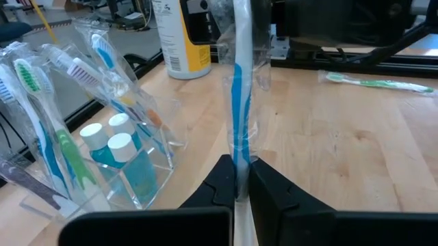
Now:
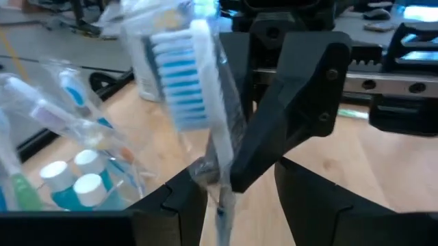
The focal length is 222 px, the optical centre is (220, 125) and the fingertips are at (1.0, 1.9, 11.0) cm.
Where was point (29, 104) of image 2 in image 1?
[65, 63]
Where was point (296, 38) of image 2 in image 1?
out of view
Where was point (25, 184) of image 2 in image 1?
[68, 139]
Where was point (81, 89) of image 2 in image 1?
[111, 52]
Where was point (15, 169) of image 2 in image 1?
[59, 126]
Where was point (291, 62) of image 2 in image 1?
out of view
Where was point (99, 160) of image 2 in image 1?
[130, 122]
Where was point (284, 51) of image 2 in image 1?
out of view
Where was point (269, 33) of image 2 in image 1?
out of view
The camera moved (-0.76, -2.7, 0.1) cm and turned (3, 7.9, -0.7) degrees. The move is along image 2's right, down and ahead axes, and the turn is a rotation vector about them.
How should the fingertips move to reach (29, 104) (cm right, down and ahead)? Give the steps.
Match in image 1: (65, 63)
Lens distortion: small
Corrected for the turn = (65, 63) rotated by (-3, -7.9, 0.7) degrees = (18, 67)
Disparity in y = 67 − 104 = -37 px
Pixels from centre = 67 − 125 = -58 px
Depth = (focal length × move down − pixels from centre × move ahead) ÷ disparity = (222 × (-2.7) − (-58) × 0.1) ÷ (-37) = (-599.4 − (-5.8)) ÷ (-37) = -593.6 ÷ (-37) = 16.0 cm
Right of the camera ≈ -14.0 cm
Down from the camera ≈ -1.5 cm
Offset = (right, down, depth) − fingertips = (-14.0, -1.5, 16.0) − (1.0, 1.9, 11.0) = (-15.0, -3.4, 5.0) cm
Between the fingers? no
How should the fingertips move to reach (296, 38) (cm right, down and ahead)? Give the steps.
Match in image 1: out of view, so can't triangulate
Depth ≈ 10.8 cm
Right of the camera = (x − centre x) × depth ÷ focal length = (296 − 220) × 10.8 ÷ 222 = 3.7 cm
Down from the camera = (y − centre y) × depth ÷ focal length = (38 − 125) × 10.8 ÷ 222 = -4.2 cm
Offset = (right, down, depth) − fingertips = (3.7, -4.2, 10.8) − (1.0, 1.9, 11.0) = (2.7, -6.1, -0.2) cm
Between the fingers? no
